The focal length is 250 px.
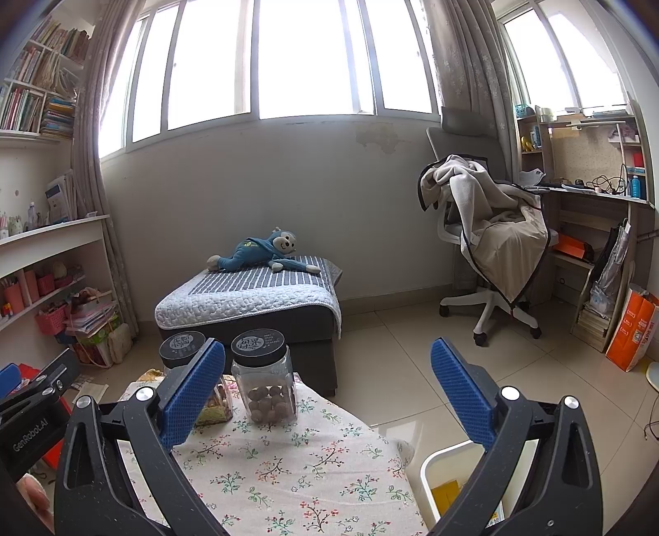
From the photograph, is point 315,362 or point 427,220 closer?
point 315,362

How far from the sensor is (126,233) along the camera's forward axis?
3.471 ft

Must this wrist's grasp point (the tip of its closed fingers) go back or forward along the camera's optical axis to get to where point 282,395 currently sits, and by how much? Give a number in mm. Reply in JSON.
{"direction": "forward", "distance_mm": 255}

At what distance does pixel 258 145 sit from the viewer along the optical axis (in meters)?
1.09

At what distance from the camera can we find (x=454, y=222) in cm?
111.6

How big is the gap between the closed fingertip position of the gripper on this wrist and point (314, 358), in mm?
628

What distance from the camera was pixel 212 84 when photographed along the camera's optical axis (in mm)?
987

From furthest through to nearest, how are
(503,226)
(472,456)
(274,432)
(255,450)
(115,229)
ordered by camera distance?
(115,229) → (503,226) → (472,456) → (274,432) → (255,450)

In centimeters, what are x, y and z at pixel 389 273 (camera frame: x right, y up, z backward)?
(32.2, -1.9, -136.2)

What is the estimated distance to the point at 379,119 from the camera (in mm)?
1142

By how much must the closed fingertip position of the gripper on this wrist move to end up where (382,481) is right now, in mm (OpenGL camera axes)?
(75, -266, -136)

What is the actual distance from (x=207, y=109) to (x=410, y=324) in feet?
5.04

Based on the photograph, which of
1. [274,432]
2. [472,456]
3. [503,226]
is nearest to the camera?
[274,432]

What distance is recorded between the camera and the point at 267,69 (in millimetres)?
1011

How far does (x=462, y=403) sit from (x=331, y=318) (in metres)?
0.60

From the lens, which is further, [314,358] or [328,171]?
[328,171]

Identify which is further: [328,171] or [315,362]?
[328,171]

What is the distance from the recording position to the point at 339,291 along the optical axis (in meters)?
1.34

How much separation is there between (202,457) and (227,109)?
1.40 m

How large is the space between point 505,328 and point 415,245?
0.67m

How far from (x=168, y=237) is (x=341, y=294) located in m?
0.97

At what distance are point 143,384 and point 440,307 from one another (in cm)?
132.3

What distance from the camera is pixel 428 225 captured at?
1.33 metres

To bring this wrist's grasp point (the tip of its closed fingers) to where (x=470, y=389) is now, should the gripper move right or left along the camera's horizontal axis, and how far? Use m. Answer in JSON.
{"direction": "right", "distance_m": 0.051}

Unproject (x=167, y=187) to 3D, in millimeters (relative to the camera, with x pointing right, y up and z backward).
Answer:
(-822, 418, -1053)

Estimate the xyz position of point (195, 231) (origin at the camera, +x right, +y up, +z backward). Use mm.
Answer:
(-673, 192, -1138)

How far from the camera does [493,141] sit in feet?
3.63
